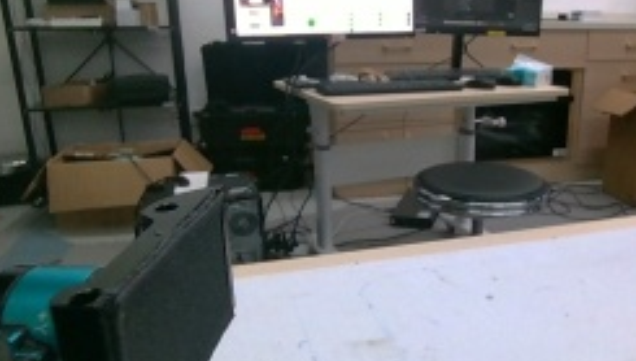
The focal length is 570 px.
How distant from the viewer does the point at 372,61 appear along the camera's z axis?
8.569ft

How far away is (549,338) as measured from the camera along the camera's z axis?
356mm

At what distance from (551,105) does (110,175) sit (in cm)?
214.5

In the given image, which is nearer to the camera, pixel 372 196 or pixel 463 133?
pixel 463 133

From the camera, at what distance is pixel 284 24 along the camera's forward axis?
1.762 metres

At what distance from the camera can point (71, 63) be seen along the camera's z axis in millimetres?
3119

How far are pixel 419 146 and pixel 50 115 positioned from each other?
1.974 meters

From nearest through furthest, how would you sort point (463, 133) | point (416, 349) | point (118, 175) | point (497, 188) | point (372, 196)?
point (416, 349), point (497, 188), point (463, 133), point (118, 175), point (372, 196)

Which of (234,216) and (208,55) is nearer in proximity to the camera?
(234,216)

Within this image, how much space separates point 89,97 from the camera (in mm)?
2873

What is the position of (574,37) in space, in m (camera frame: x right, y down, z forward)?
(1.302, -0.726, 2.722)

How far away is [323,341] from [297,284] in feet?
0.294

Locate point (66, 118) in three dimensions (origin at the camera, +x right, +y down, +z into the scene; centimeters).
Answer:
(-126.4, -31.5, 306.3)

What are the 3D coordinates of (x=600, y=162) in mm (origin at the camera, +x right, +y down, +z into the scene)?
(1540, -101, 2897)

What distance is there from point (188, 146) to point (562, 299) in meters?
2.578

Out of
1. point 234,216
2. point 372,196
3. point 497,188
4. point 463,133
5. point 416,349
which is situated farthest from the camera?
point 372,196

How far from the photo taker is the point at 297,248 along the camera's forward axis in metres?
2.123

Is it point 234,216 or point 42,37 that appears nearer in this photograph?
point 234,216

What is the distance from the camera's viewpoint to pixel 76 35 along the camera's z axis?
3.088 metres

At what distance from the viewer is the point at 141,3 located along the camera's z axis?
2.883 m

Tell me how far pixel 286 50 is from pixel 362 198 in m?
0.825

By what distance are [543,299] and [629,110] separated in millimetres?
2397

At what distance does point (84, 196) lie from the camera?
2487mm
